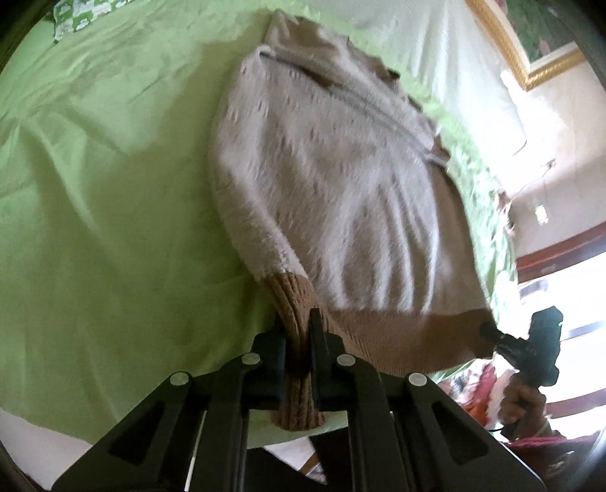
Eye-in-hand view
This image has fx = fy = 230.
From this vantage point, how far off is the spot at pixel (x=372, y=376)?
66mm.
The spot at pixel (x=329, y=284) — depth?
189mm.
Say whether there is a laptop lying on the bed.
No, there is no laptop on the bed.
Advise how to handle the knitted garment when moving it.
Grip the fabric gently, without pulling or stretching it.
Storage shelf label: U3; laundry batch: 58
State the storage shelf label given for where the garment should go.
The storage shelf label is U3.
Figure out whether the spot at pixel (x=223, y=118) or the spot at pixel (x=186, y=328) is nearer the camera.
The spot at pixel (x=186, y=328).
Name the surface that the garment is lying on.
A bed with a green sheet
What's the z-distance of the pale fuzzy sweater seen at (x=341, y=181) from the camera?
234mm.
